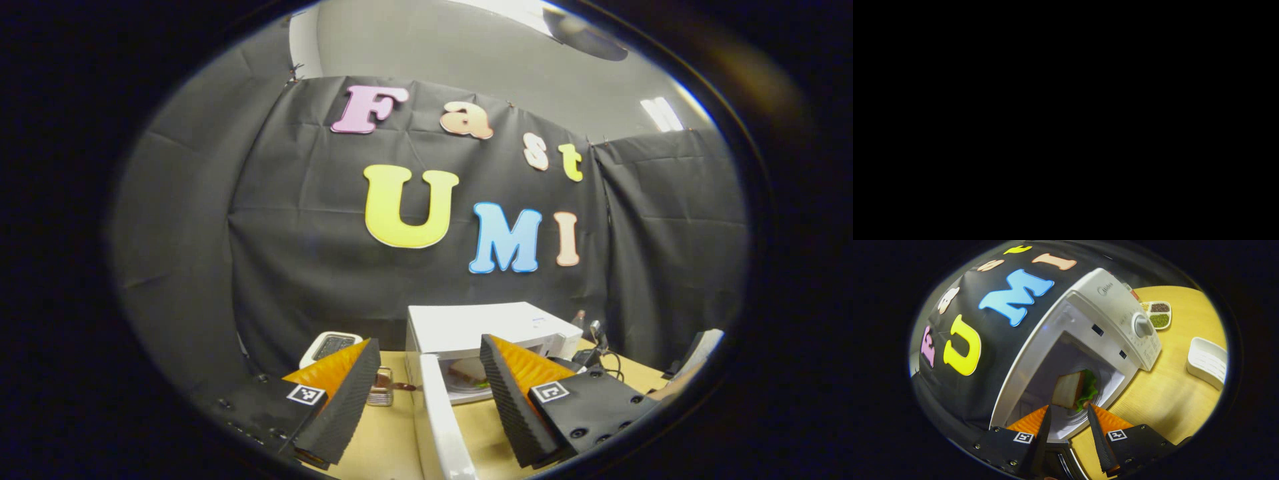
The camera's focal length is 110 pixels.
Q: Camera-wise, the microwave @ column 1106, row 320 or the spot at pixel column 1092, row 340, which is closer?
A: The microwave @ column 1106, row 320
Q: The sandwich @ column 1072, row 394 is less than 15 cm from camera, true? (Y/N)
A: N
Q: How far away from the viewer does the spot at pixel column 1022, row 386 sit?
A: 13.9 cm
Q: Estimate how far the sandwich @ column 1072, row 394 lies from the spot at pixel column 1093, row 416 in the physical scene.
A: 15.2 cm
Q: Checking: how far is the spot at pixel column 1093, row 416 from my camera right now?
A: 10.6 cm
